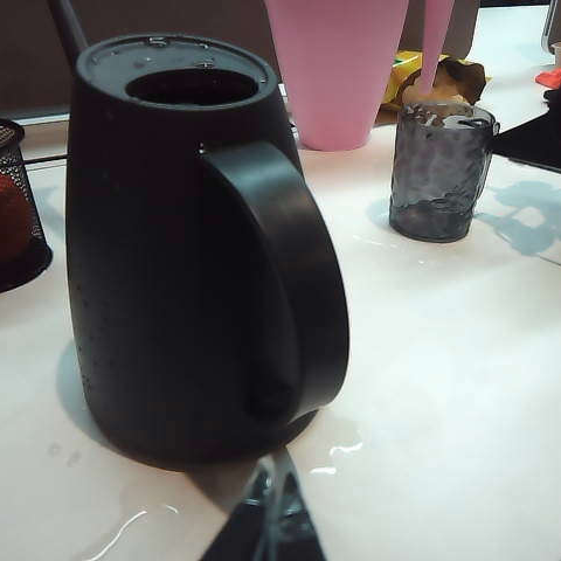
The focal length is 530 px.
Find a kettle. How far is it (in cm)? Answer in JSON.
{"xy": [181, 251], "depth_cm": 20.5}
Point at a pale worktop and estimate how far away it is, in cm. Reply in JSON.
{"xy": [501, 386], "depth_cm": 31.3}
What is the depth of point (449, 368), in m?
0.324
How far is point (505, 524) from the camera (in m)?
0.241
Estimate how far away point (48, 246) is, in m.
0.425
